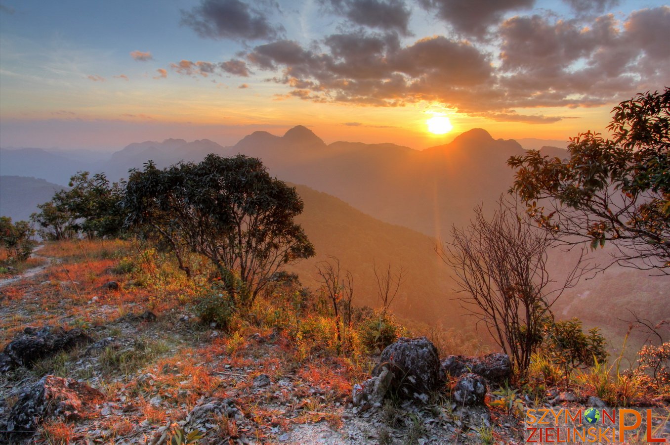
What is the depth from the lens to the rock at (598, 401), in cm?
368.4
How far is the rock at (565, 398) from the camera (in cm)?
385.7
